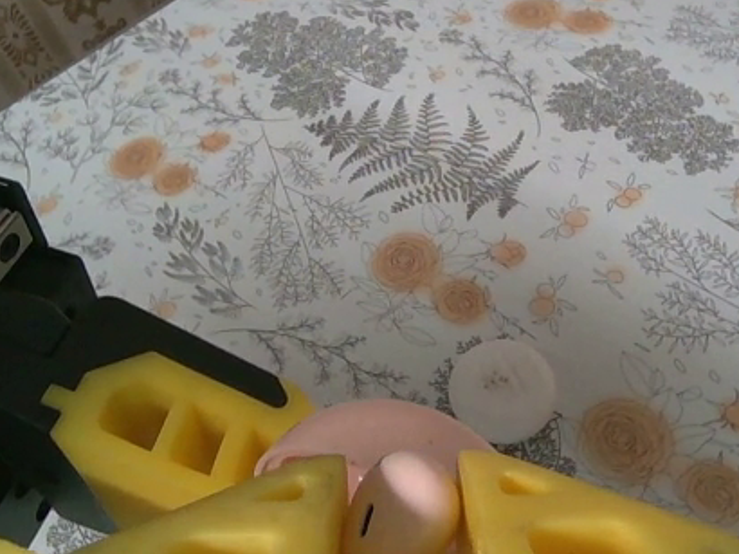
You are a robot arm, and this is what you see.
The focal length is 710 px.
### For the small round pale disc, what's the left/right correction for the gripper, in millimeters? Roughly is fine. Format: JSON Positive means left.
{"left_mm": -51}

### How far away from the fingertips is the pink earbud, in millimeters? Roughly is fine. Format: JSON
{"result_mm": 13}

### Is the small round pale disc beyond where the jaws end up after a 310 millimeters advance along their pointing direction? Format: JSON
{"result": false}

